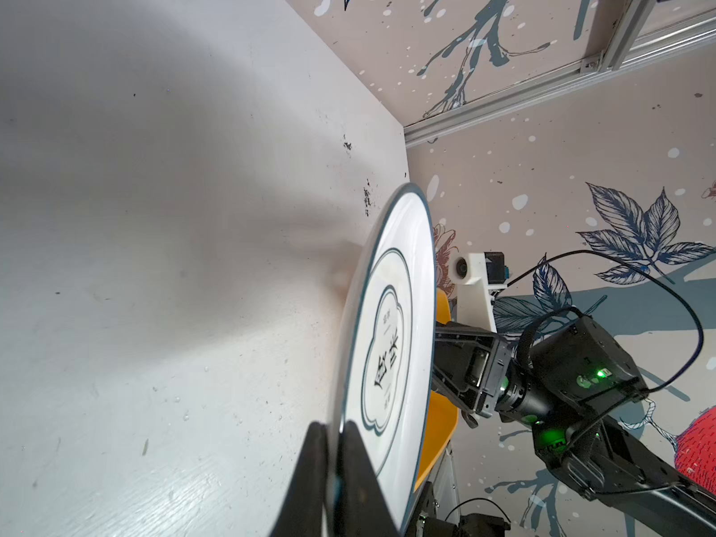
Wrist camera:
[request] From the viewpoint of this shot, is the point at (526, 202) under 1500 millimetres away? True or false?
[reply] true
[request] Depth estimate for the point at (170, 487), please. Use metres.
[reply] about 0.191 metres
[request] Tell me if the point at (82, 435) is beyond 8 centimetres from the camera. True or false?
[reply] true
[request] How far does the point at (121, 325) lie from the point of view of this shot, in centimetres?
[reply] about 17.3 centimetres
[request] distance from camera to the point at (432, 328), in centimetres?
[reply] about 22.4 centimetres
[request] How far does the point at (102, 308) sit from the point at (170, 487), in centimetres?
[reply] about 11.9 centimetres
